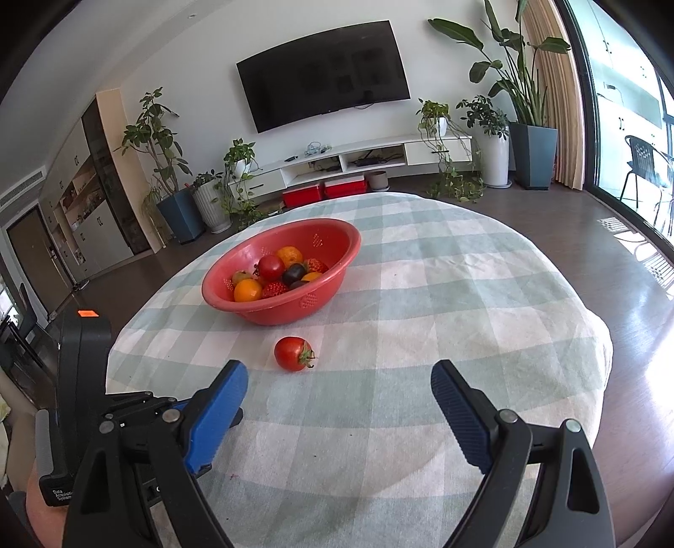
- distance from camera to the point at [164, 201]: 200 centimetres.
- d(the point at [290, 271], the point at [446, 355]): 18 centimetres.
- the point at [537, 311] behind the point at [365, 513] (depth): 8 centimetres.
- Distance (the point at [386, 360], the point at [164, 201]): 267 centimetres.
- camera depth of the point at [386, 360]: 21 centimetres.
